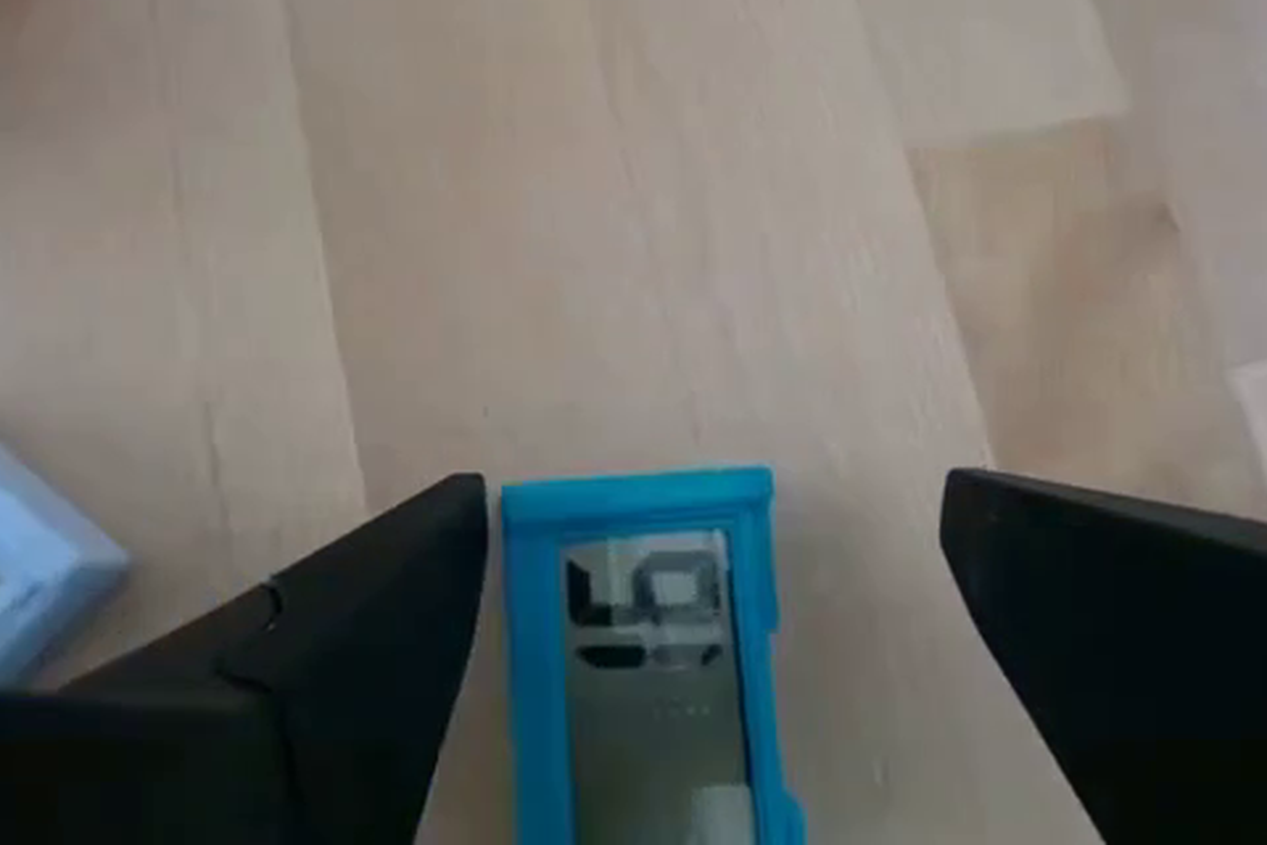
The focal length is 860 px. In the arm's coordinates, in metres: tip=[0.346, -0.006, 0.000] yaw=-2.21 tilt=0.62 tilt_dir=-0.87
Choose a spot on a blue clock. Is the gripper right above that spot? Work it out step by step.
Blue clock: pixel (648, 656)
Going straight down, the gripper lands at: (727, 513)
Gap right in the image ≈ -0.010 m
Gap up in the image ≈ -0.017 m
Image right, in the arm's axes = (cos(yaw), sin(yaw)) = (cos(-2.21), sin(-2.21)) = (-0.597, -0.803)
Image up, in the arm's axes = (-sin(yaw), cos(yaw)) = (0.803, -0.597)
Move = gap right × image right + gap up × image up = -0.010 × (-0.597, -0.803) + (-0.017) × (0.803, -0.597) = (-0.008, 0.018) m
Target = tip + move = (0.346, -0.006) + (-0.008, 0.018) = (0.338, 0.012) m
Distance to move = √((-0.008)² + 0.018²) = 0.01970 m
Lined up (within 0.02 m)? 0.01970 < 0.02, so yes
